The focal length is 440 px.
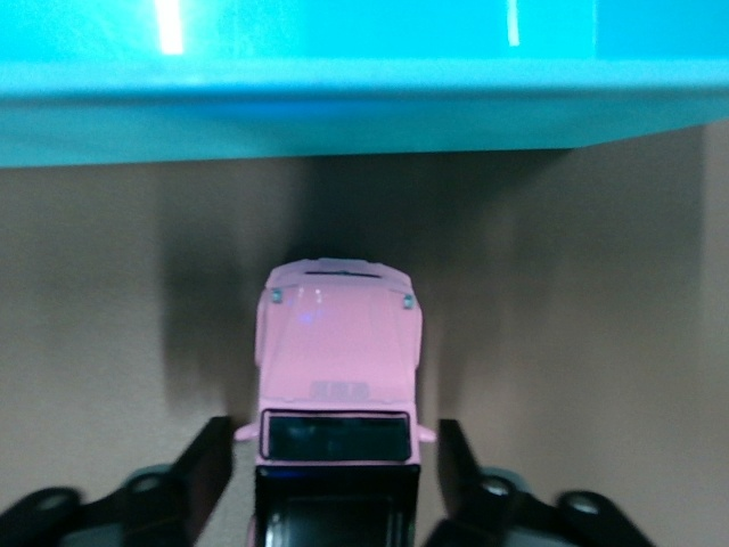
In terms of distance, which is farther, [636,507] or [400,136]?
[636,507]

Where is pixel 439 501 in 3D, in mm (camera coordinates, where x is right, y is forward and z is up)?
(28, 171, -89)

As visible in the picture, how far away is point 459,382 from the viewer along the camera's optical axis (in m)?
0.166

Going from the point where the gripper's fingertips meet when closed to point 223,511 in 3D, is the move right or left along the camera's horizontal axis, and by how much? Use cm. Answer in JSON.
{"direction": "left", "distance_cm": 4.3}

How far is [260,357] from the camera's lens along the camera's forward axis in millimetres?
132

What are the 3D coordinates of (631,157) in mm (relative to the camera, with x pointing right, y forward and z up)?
(101, 167, 45)

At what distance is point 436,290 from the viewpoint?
162 millimetres

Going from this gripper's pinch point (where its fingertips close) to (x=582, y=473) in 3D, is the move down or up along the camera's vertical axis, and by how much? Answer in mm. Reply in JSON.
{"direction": "down", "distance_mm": 20}

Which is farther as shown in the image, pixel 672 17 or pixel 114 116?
pixel 672 17

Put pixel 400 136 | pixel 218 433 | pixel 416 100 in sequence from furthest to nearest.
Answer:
pixel 218 433 > pixel 400 136 > pixel 416 100

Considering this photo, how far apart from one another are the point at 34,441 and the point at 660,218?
243mm

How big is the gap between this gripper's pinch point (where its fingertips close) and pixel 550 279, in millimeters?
99

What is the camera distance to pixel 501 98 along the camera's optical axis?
7.9 centimetres

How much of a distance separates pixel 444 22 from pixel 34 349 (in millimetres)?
182

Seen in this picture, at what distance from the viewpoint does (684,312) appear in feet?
0.569

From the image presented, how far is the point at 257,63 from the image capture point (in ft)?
0.226

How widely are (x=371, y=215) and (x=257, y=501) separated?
9.7 centimetres

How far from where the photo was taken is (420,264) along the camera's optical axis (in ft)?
0.528

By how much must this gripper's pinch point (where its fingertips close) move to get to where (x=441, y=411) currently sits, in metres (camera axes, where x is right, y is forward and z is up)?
(0.039, 0.003, 0.008)

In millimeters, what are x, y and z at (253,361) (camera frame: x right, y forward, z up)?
(-41, 159, -31)

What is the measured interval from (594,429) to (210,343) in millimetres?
152

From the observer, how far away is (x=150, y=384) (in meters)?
0.155

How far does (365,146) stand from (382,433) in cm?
8.5

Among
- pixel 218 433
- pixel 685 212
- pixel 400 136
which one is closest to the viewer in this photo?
pixel 400 136

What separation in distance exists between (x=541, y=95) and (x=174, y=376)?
14.2 cm

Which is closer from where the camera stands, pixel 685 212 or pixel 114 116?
pixel 114 116

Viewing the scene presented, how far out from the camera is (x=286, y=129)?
0.102m
